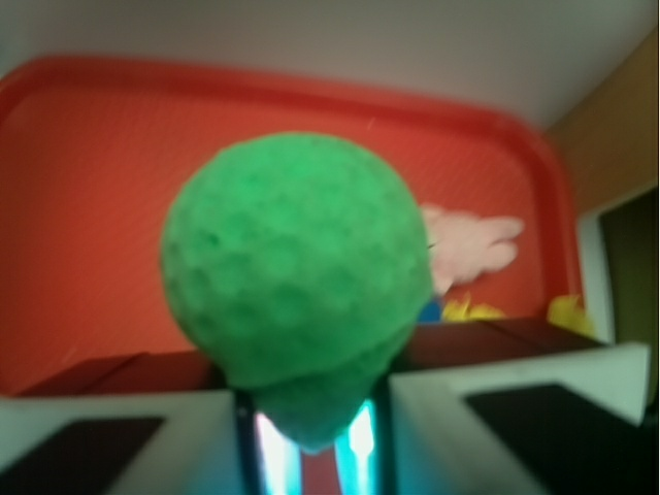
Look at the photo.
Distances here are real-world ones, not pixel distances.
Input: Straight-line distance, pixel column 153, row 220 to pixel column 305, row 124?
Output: 120 millimetres
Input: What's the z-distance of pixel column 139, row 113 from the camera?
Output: 226 millimetres
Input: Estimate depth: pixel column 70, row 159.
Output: 212 millimetres
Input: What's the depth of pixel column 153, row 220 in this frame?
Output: 207 millimetres
